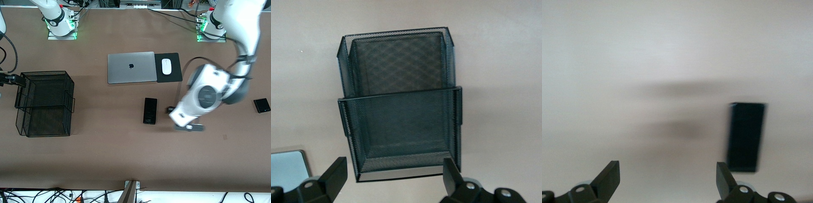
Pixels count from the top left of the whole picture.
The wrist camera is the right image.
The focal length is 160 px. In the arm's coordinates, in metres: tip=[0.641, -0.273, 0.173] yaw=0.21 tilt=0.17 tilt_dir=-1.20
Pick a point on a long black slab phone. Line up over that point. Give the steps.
Long black slab phone: pixel (746, 137)
Where the gripper would land: (671, 112)
Error right in the image ≈ 0.157 m
Error up in the image ≈ -0.056 m
Image right, in the arm's axes = (cos(yaw), sin(yaw)) = (cos(0.21), sin(0.21)) = (0.978, 0.208)
Image up, in the arm's axes = (-sin(yaw), cos(yaw)) = (-0.208, 0.978)
Move = error right × image right + error up × image up = 0.157 × (0.978, 0.208) + (-0.056) × (-0.208, 0.978) = (0.165, -0.022) m
Goal = tip + move = (0.641, -0.273) + (0.165, -0.022) = (0.806, -0.295) m
Length of the move = √(0.165² + (-0.022)²) = 0.166 m
Lined up already (within 0.02 m)? 0.166 ≥ 0.02, so no
